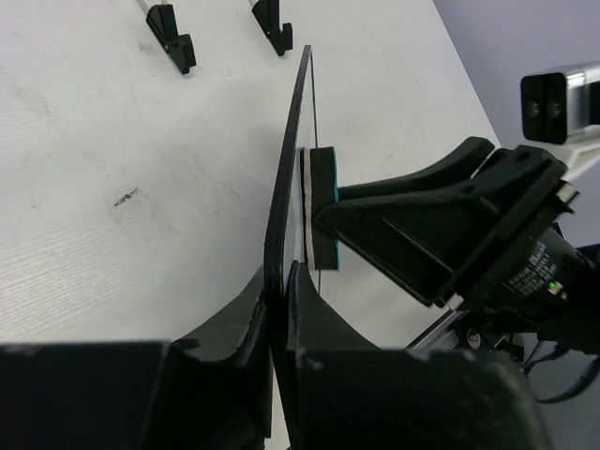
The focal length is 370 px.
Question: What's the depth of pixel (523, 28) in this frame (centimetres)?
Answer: 69.1 cm

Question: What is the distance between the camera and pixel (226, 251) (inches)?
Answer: 15.1 in

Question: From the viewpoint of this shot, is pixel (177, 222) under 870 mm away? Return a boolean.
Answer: True

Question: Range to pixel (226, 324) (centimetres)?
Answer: 8.6 cm

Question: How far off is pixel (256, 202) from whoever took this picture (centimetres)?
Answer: 41.6 cm

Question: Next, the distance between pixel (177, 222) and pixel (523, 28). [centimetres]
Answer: 73.9 cm

